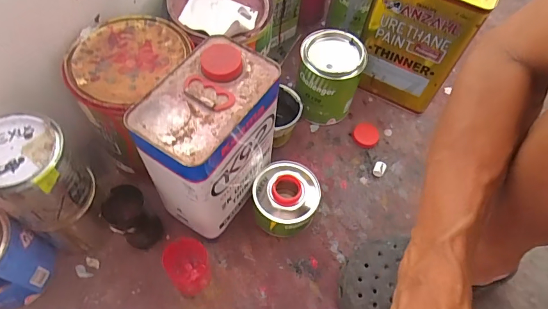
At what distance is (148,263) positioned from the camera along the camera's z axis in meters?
0.573

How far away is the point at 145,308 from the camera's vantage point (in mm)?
548

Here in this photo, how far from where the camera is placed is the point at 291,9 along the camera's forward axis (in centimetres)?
74.8

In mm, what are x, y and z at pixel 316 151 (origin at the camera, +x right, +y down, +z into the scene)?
(76, -5, 690)

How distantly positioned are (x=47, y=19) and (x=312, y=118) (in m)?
0.433

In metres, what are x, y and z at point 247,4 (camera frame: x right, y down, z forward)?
(-0.041, -0.232, 0.603)

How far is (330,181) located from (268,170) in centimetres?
12.5

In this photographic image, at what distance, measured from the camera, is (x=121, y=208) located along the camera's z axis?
20.54 inches

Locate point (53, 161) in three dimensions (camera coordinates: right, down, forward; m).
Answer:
(-0.237, 0.007, 0.418)

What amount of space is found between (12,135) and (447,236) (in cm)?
45.8

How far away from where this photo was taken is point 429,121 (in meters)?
0.740

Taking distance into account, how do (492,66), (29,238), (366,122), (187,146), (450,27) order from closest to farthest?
1. (492,66)
2. (187,146)
3. (29,238)
4. (450,27)
5. (366,122)

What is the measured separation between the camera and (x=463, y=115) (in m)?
0.329

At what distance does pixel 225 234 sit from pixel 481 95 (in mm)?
412

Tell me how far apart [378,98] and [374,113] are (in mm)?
39

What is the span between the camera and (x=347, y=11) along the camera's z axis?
770 millimetres

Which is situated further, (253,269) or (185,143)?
(253,269)

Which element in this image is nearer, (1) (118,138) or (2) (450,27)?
(1) (118,138)

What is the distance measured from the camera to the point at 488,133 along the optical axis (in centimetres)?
32.0

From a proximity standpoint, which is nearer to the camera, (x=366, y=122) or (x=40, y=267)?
(x=40, y=267)

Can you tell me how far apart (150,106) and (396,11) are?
15.95 inches

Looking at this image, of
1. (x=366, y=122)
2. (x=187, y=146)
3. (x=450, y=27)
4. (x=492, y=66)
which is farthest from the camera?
(x=366, y=122)

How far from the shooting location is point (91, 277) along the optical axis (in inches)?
22.33
